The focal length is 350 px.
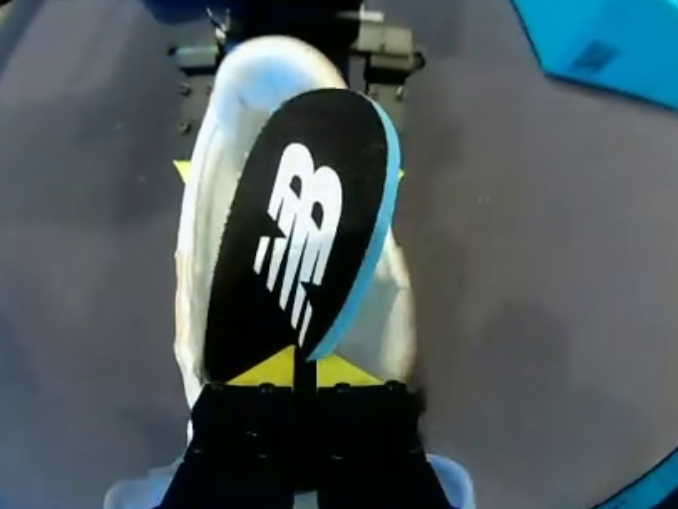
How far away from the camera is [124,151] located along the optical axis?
21.8cm

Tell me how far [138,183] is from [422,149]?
201mm

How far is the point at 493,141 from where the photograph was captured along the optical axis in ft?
0.774

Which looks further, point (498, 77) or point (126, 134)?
point (498, 77)

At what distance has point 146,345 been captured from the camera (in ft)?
0.665

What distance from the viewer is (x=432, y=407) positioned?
21.0 cm

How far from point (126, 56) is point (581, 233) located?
1.336ft

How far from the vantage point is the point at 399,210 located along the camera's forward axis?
22.5cm

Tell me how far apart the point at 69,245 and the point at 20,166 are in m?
0.106

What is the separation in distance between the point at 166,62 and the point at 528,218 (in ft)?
1.001

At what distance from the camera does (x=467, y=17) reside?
253 millimetres

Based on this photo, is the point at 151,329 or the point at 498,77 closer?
the point at 151,329

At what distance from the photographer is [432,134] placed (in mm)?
233

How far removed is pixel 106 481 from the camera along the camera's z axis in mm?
185

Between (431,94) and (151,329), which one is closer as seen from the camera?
(151,329)

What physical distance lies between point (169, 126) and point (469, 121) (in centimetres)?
22.2

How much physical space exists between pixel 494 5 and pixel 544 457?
1.318ft

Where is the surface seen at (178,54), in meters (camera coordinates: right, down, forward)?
(-0.084, -0.106, 0.151)

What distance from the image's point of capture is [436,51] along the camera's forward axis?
24.4 cm

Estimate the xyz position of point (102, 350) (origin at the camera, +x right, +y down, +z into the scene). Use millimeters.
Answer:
(-161, 72, 199)

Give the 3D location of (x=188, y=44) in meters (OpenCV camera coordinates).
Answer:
(-0.079, -0.112, 0.151)
